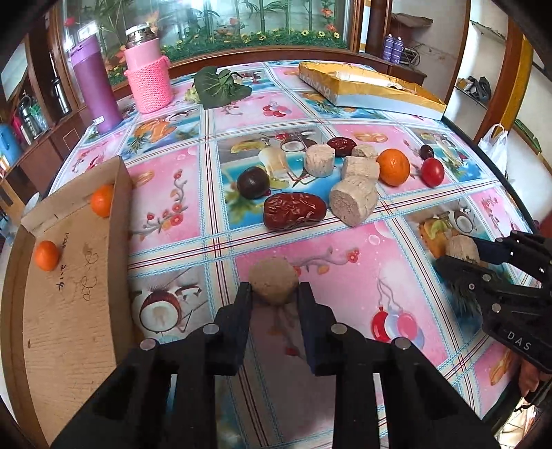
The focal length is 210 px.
<question>To have a horizontal scan of the image reach the dark cherry at pixel column 427, row 151 only after the pink knit-covered jar, should it begin at the left or right edge?</question>
<answer>Left.</answer>
<question>If the image were flipped left-to-right, on which side of the red tomato at pixel column 432, row 172 would the red date be, right or left?</question>
<answer>Right.</answer>
<question>Consider two claims. First: the dark cherry at pixel column 427, row 151 is farther from the lens than the red date. Second: the red date is farther from the lens than the dark cherry at pixel column 427, row 151. Which one is correct, the second claim or the first claim?</question>
<answer>The first claim.</answer>
<question>Sweeping the gripper from the image's left edge toward its right edge, which object does it meet first, the pink knit-covered jar or the dark round fruit at pixel column 252, row 182?</question>
<answer>The pink knit-covered jar.</answer>
<question>If a laser dot intended for the dark round fruit at pixel column 252, row 182 fell on the dark cherry at pixel column 427, row 151, would the dot be off to the left or right of where it should be?</question>
<answer>Right.</answer>
<question>Which direction, left or right as seen in the image, should the green leaf be nudged to get it farther from the red tomato at pixel column 432, row 172?</question>
<answer>Left.</answer>
